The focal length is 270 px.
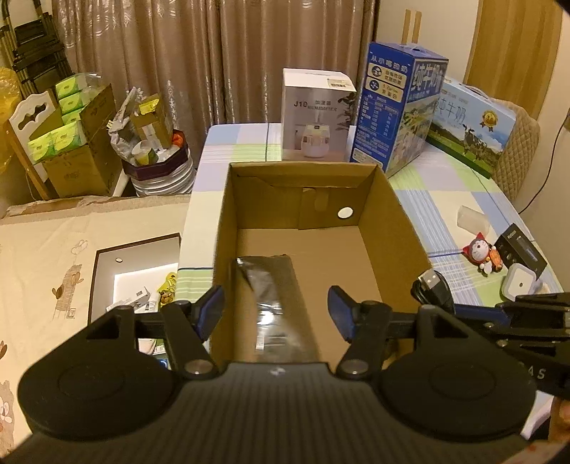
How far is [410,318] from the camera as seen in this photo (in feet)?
0.286

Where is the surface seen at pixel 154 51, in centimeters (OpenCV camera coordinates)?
(-69.3, -97.7, 114.8)

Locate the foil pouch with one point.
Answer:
(274, 303)

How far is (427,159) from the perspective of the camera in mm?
613

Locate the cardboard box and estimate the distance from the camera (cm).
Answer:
[403,228], 29.1 cm

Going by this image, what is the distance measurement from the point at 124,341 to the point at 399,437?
0.077 metres

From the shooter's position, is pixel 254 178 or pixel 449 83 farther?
pixel 449 83

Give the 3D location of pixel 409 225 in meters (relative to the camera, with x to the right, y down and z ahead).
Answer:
(0.151, 0.001, 0.277)

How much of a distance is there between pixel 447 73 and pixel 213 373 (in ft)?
3.296

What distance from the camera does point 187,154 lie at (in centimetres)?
108.6

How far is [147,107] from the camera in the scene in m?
0.895

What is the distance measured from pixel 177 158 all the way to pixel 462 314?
1.082 m

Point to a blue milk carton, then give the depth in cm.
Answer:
(399, 107), 40.2 cm

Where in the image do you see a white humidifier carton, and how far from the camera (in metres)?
[315, 114], 0.468 metres

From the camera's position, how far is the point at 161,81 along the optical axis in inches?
51.00

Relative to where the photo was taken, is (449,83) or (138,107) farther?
(138,107)

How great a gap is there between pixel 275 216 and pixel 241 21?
4.198 feet

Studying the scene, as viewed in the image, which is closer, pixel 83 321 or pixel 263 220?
pixel 263 220

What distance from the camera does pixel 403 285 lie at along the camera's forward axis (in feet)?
0.948

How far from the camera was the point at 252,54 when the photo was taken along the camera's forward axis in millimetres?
1244

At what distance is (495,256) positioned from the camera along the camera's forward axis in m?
0.359
